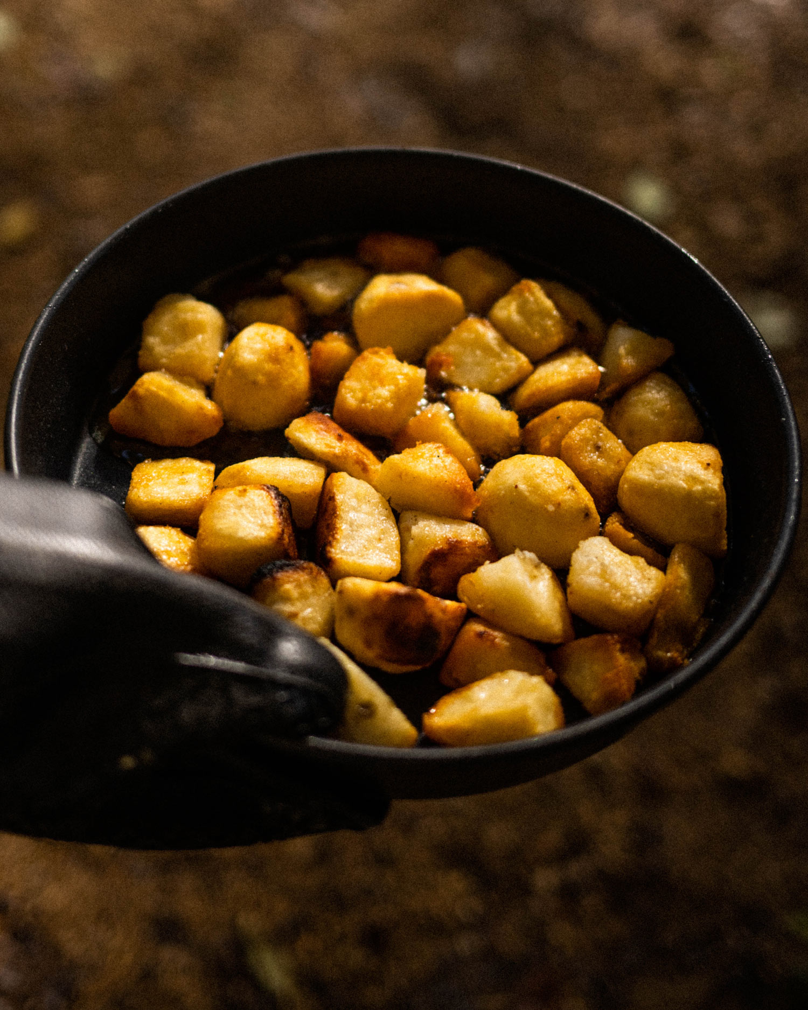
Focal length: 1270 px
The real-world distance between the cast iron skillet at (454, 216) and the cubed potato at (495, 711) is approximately 16.2 cm.
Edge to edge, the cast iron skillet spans 20.8 cm.
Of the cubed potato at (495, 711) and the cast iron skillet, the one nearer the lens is the cubed potato.
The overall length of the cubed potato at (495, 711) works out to 3.3 cm.
